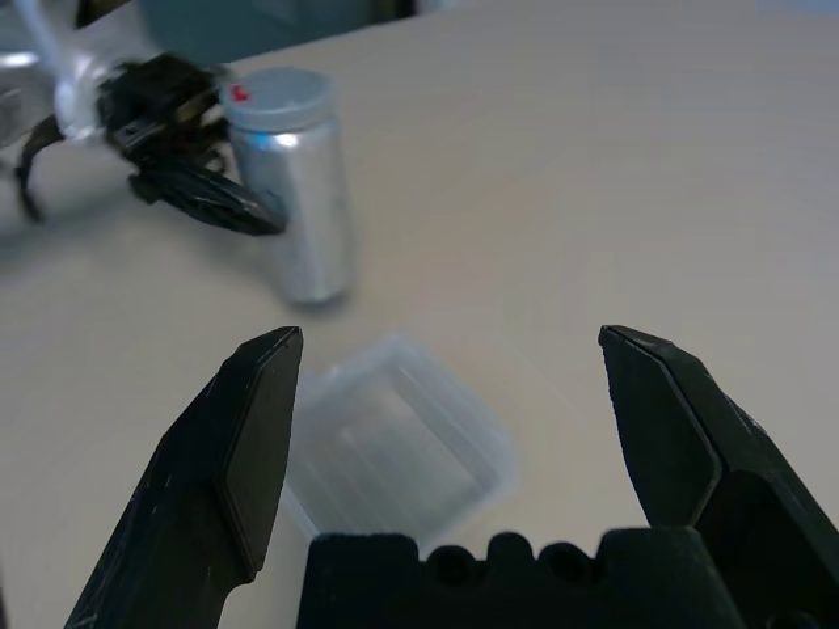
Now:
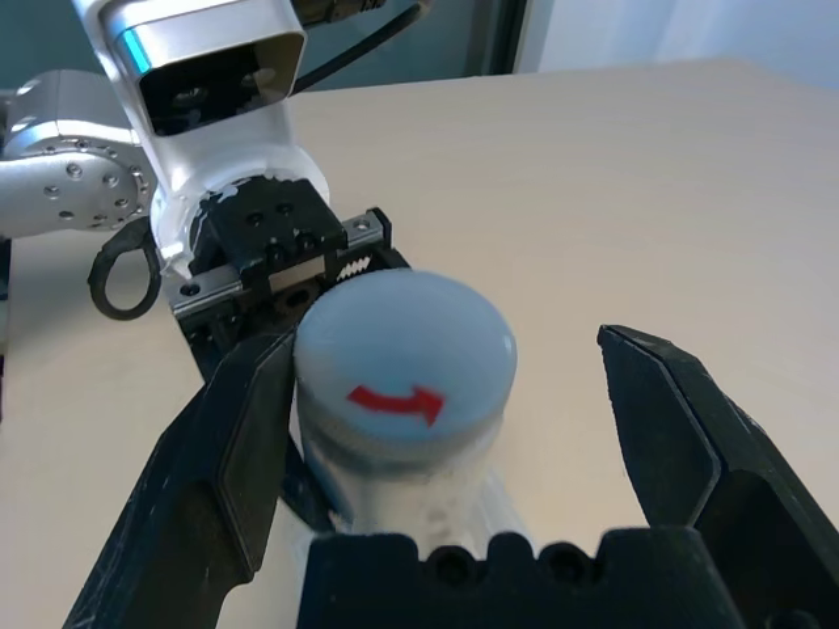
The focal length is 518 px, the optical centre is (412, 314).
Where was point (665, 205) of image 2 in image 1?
[563, 109]
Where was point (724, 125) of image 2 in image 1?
[614, 32]
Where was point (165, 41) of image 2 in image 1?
out of view
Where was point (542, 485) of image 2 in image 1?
[470, 348]
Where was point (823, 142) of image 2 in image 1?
[705, 32]
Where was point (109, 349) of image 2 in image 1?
[65, 317]
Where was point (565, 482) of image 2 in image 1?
[490, 343]
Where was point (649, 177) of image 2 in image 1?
[547, 89]
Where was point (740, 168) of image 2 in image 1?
[630, 67]
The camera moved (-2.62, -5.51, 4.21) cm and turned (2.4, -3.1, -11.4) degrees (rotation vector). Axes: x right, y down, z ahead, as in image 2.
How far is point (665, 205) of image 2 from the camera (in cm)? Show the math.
Match in image 1: (563, 109)
Lens distortion: small
Without the rotation = (563, 109) rotated by (-2.4, 3.1, 11.4) degrees = (627, 166)
Shift in y = 166 − 205 = -39 px
Pixels from centre = 166 − 314 = -148 px
Depth = (focal length × move down − pixels from centre × move ahead) / shift = (518 × (-5.51) − (-148) × 4.21) / (-39) = (-2854.18 − (-623.08)) / (-39) = -2231.1 / (-39) = 57.2 cm
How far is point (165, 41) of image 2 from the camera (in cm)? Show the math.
Match in image 1: out of view, so can't triangulate
Depth by eye ≈ 12.3 cm
